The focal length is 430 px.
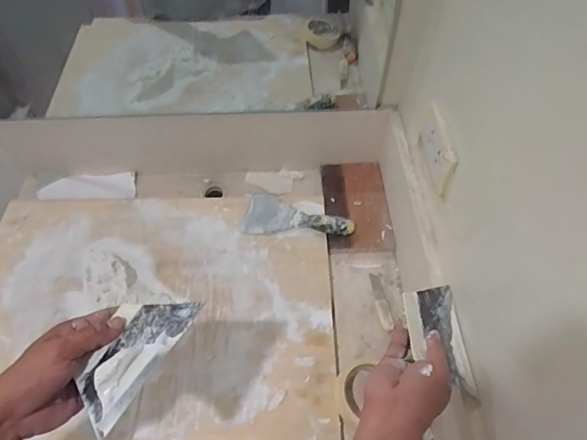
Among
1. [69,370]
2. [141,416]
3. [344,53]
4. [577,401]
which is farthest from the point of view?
[344,53]

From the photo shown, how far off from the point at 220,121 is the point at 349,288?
1.232 feet

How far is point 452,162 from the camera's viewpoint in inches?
21.08

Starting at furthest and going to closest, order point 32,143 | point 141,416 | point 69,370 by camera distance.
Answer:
point 32,143, point 141,416, point 69,370

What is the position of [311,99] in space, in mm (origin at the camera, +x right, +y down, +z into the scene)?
(40, -264, 945)

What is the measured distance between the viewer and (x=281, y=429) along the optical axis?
0.606 m

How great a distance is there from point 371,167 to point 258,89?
13.09 inches

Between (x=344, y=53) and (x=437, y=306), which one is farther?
(x=344, y=53)

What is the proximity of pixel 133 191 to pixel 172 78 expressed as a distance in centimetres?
28.7

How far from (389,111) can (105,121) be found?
1.649ft

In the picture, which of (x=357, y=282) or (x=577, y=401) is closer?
(x=577, y=401)

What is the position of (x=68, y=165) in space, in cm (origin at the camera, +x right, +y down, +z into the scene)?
(-45.3, -11.0, 87.2)

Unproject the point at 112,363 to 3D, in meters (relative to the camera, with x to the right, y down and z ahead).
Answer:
(-0.164, 0.130, 0.392)

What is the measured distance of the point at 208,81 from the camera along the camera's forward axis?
100.3 cm

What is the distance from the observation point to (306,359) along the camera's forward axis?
65.7 centimetres

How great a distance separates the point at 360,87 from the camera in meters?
1.046

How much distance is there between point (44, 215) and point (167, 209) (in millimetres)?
222

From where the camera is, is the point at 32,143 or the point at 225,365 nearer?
the point at 225,365

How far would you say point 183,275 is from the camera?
0.733 m

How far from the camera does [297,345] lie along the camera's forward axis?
667mm

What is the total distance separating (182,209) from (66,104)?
19.66 inches

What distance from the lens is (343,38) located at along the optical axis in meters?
1.145

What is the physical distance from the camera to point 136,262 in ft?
2.444
